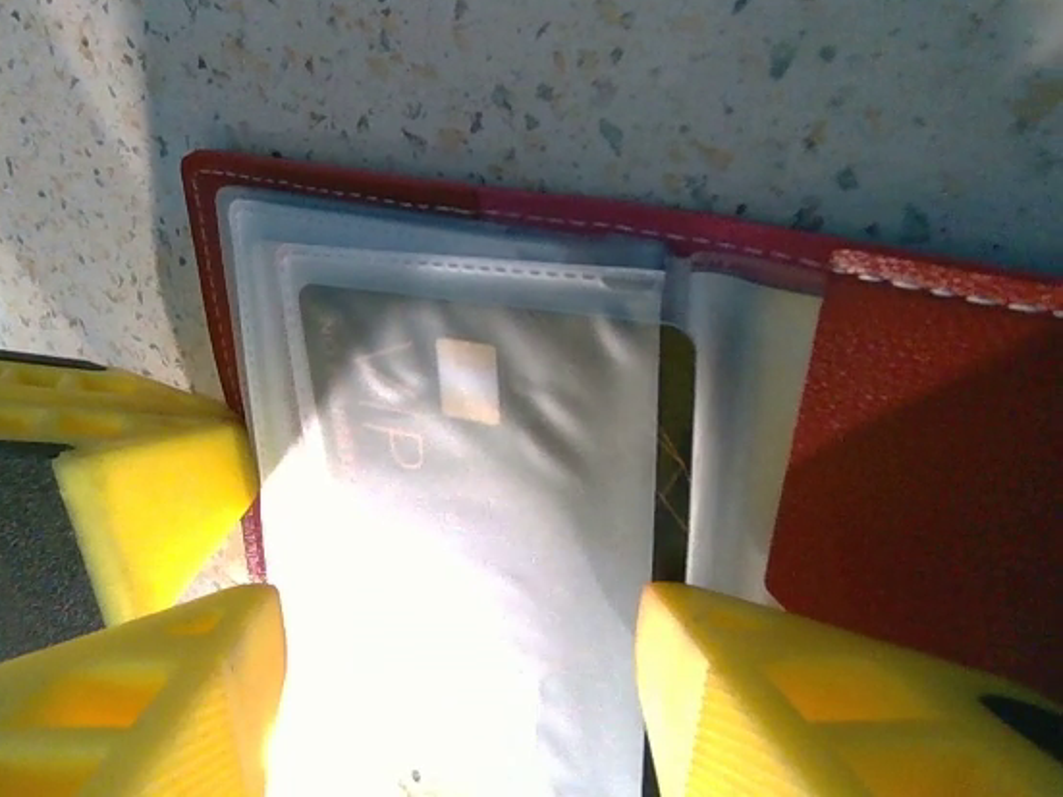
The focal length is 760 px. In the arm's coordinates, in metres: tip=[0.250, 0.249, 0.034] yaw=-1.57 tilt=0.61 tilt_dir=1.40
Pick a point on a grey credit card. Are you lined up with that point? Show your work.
Grey credit card: at (475, 431)
Spot straight below the gripper: (549, 530)
Offset right in the picture ≈ -0.012 m
Offset up in the picture ≈ 0.013 m
Picture right, in the arm's axes = (cos(yaw), sin(yaw)) = (cos(-1.57), sin(-1.57)) = (0.001, -1.000)
Picture up, in the arm's axes = (-sin(yaw), cos(yaw)) = (1.000, 0.001)
Move = offset right × picture right + offset up × picture up = -0.012 × (0.001, -1.000) + 0.013 × (1.000, 0.001) = (0.013, 0.012) m
Goal = tip + move = (0.250, 0.249) + (0.013, 0.012) = (0.263, 0.261) m
Distance to move = √(0.013² + 0.012²) = 0.018 m
Lined up (within 0.02 m)? 0.018 < 0.02, so yes
